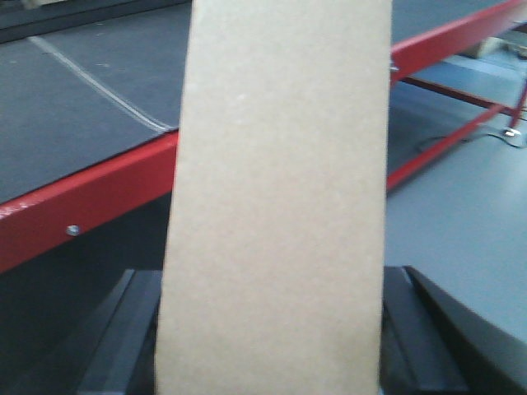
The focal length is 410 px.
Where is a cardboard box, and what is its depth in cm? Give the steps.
Position in the image: (280, 164)
Endpoints: (172, 193), (385, 201)
Size in the image = √((385 − 172)² + (201 − 193)²) = 213 px
Actual size ≈ 4.8 cm
Distance = focal length × actual size ÷ size in the image = 410 × 4.8 ÷ 213 = 9.2 cm
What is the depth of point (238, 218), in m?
0.090
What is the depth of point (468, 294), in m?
1.361
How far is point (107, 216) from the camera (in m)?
0.700
